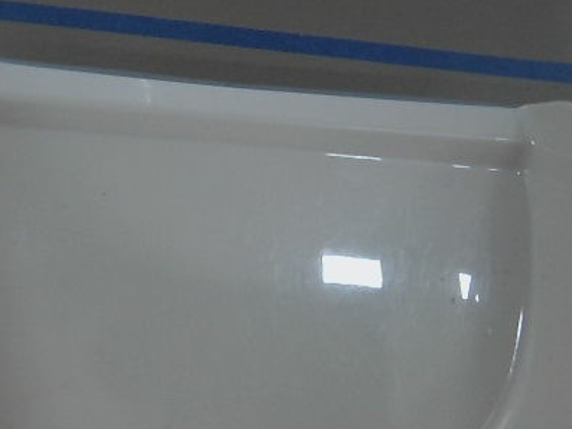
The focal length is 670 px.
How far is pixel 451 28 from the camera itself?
0.312 metres

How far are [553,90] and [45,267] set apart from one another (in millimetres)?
228

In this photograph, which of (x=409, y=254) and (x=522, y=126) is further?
(x=522, y=126)

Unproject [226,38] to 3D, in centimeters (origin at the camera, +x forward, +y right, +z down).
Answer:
(28.9, -2.6, -7.4)

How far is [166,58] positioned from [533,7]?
171mm

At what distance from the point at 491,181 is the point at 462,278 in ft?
0.143

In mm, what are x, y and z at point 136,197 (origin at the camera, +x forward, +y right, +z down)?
(250, -56, -7)

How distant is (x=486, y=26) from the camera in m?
0.316

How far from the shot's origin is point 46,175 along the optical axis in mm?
247

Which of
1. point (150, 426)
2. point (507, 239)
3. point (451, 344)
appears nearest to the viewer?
point (150, 426)

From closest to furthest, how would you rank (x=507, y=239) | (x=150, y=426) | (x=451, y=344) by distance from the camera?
(x=150, y=426), (x=451, y=344), (x=507, y=239)

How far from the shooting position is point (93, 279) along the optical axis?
235 millimetres

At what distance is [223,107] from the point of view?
0.863 ft

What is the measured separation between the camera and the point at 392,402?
9.32 inches

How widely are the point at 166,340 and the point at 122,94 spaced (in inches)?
3.79

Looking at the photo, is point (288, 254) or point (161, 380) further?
point (288, 254)

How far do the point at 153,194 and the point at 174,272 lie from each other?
3.2 cm

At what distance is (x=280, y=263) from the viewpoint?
0.249m

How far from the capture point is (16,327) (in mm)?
225

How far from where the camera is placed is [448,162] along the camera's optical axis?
0.277 meters

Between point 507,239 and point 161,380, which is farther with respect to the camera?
point 507,239

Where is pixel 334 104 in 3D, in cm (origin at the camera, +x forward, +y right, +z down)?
(27.1, 1.9, -4.3)

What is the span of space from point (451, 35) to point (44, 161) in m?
0.184
